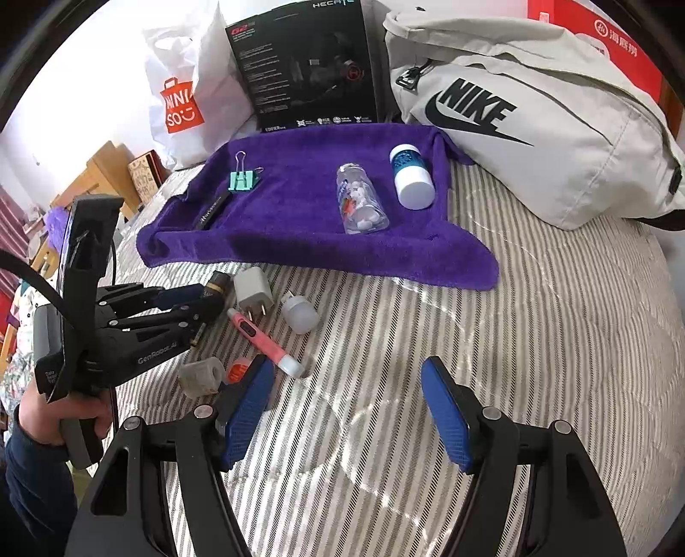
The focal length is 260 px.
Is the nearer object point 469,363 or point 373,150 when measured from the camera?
point 469,363

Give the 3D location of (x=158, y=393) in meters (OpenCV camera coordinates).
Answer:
(-0.182, 0.097, 0.190)

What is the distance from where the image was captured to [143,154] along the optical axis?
580 millimetres

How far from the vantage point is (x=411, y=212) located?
242 millimetres

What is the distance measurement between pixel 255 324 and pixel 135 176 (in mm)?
870

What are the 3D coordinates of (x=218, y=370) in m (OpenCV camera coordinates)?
(-0.103, 0.063, 0.184)

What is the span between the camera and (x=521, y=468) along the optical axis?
4.71 inches

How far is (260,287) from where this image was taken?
202 mm

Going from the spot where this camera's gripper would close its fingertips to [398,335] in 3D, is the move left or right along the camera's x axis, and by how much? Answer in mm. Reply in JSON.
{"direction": "right", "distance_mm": 36}

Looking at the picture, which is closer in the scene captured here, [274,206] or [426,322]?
[426,322]

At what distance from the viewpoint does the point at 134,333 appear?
0.409 ft

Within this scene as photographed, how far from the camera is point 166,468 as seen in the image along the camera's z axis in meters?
0.15

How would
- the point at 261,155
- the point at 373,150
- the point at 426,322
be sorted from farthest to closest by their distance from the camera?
1. the point at 261,155
2. the point at 373,150
3. the point at 426,322

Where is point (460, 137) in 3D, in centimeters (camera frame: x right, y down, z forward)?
(12.7, -17.4, 24.3)

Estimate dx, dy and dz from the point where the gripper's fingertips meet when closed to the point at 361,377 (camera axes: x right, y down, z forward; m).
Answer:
(0.008, 0.023, 0.047)

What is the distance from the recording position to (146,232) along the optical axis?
0.25 m

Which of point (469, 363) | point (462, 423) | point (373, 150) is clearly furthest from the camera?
point (373, 150)

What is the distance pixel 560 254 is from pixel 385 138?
24.8 centimetres

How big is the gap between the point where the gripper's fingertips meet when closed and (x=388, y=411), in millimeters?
60

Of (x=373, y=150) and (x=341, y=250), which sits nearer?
(x=341, y=250)

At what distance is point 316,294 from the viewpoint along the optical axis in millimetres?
217

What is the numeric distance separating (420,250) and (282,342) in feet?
0.41

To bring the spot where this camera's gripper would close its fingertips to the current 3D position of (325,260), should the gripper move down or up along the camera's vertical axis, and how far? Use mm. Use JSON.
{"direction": "up", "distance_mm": 62}

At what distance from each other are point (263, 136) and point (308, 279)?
10.41 inches

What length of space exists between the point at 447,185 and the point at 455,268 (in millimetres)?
85

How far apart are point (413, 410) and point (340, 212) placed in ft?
0.60

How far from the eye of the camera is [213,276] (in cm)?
23.4
